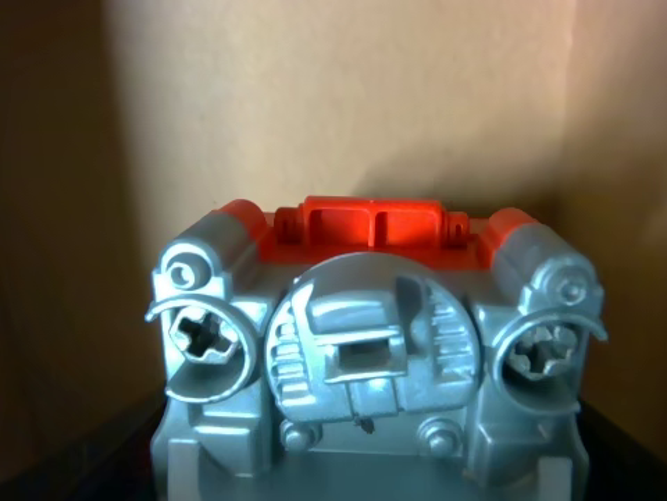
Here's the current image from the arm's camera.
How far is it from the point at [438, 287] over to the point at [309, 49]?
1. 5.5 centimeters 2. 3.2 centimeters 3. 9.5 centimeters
3. 9.5 centimeters
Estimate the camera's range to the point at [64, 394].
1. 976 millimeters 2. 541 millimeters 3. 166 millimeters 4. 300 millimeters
3. 166 millimeters
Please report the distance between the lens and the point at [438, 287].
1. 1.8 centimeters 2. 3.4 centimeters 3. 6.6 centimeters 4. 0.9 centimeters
3. 6.6 centimeters
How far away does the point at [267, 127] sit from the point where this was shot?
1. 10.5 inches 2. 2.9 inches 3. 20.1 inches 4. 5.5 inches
4. 5.5 inches
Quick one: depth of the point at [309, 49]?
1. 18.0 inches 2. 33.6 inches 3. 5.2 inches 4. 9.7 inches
3. 5.2 inches
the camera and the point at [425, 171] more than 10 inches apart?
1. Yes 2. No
2. No
